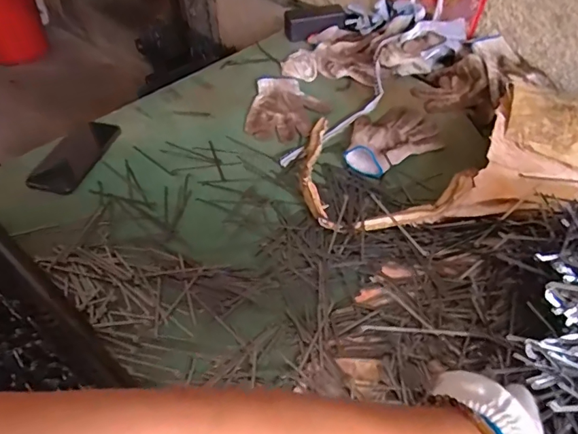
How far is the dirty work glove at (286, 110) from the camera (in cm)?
79.3
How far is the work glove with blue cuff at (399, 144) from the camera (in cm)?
72.3
